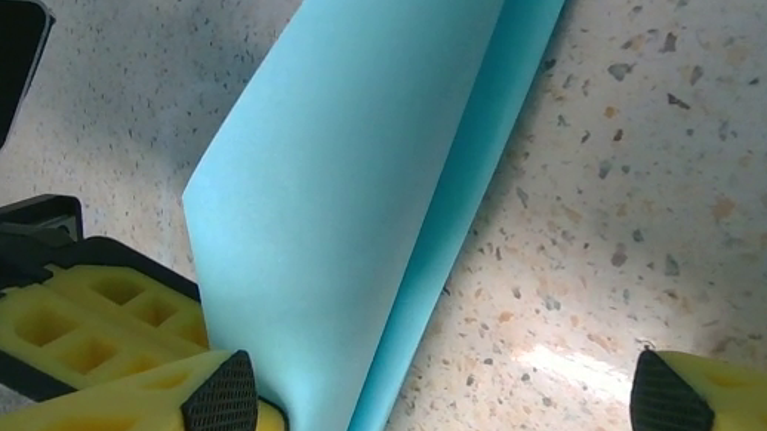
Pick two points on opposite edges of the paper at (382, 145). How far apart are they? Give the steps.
Actual span ≈ 5.3 cm
Endpoints: (246, 87), (483, 189)
Apparent span = √((483 - 246)² + (189 - 87)²) = 258 px
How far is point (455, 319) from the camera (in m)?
0.138
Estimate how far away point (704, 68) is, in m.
0.096
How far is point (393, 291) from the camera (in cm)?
12.1
